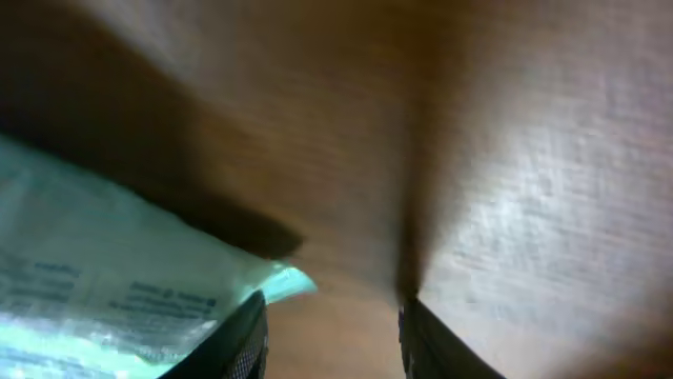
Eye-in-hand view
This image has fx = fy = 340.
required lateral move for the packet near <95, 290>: Left
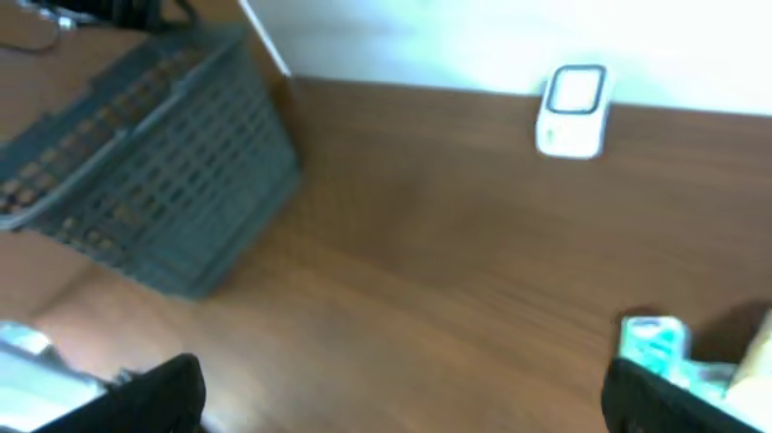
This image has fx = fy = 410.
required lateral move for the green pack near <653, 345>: Right
